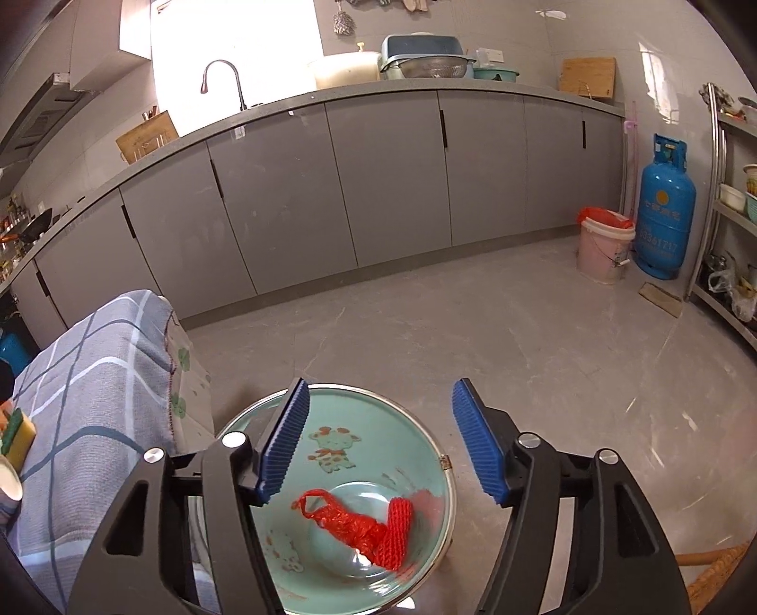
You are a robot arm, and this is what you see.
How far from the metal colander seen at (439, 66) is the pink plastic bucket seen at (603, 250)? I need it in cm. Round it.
The vector from the pink plastic bucket seen at (603, 250) to the metal colander seen at (439, 66) has a length of 96cm.

